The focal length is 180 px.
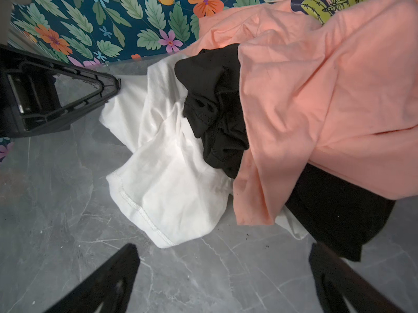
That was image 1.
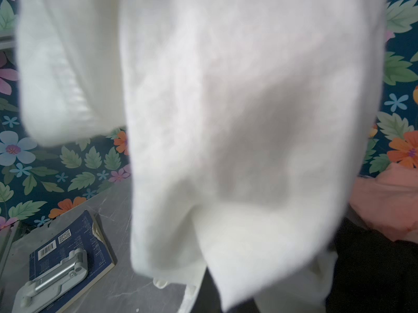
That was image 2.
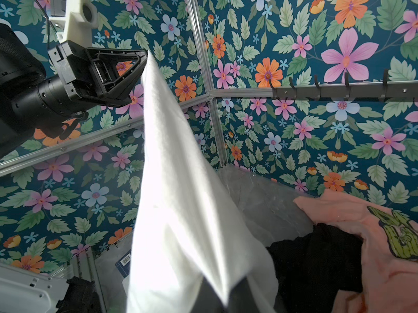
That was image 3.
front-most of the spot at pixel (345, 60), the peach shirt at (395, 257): The peach shirt at (395, 257).
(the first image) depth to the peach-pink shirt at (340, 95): 15.3cm.
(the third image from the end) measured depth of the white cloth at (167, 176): 20.5cm.
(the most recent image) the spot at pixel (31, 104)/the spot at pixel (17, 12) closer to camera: The spot at pixel (31, 104).
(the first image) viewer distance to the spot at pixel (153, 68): 20.0cm.
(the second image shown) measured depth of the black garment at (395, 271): 14.8cm.
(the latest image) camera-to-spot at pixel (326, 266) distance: 37.1cm.
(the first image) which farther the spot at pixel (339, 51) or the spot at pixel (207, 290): The spot at pixel (207, 290).
